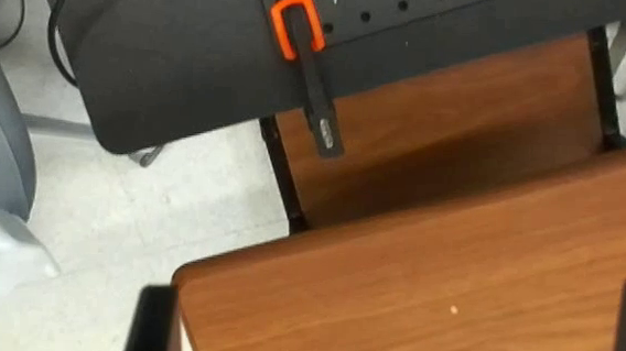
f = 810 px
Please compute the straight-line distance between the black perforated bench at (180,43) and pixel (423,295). roughly 252 mm
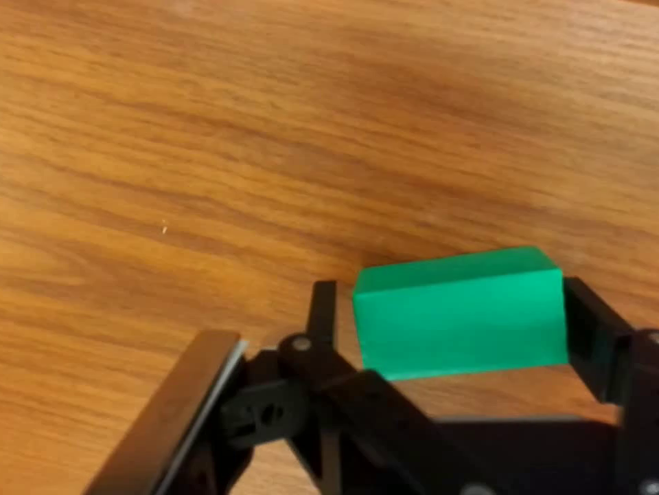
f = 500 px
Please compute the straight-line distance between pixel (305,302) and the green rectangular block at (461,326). roughly 74 mm
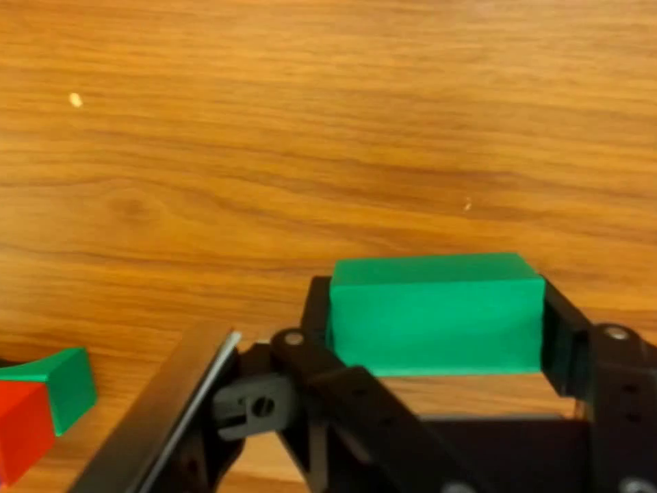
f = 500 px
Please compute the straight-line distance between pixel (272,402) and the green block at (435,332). roughly 55 mm
